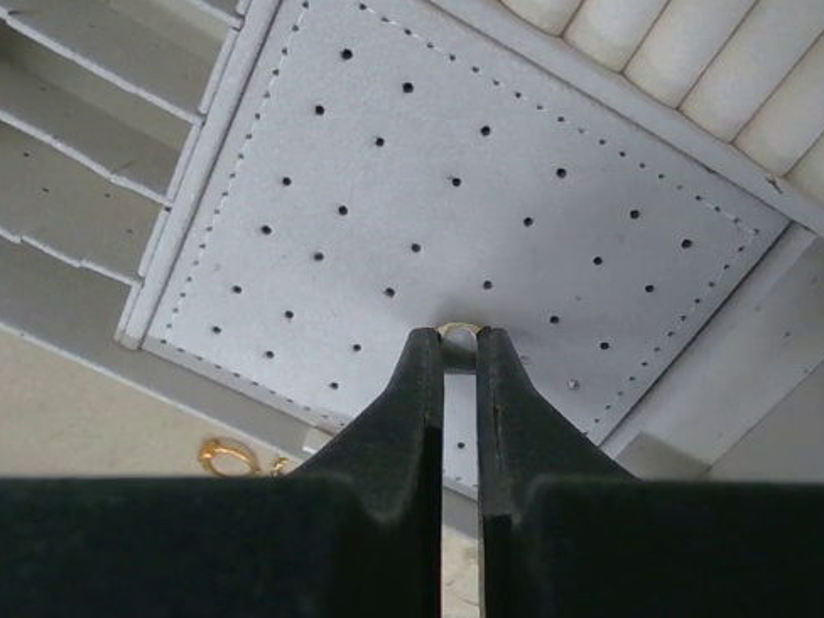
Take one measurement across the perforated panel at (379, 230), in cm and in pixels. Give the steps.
Physical size ≈ 10.0 cm
Edges: (225, 141), (647, 385)
Size in the image = √((647 − 225)² + (385 − 141)²) = 487 px
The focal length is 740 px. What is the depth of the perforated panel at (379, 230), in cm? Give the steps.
Depth = focal length × physical size ÷ size in the image = 740 × 10.0 ÷ 487 = 15.2 cm
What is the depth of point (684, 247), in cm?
14.3
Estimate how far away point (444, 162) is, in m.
0.138
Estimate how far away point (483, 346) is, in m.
0.130
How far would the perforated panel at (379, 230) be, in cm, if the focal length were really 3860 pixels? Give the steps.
Depth = focal length × physical size ÷ size in the image = 3860 × 10.0 ÷ 487 = 79.3 cm
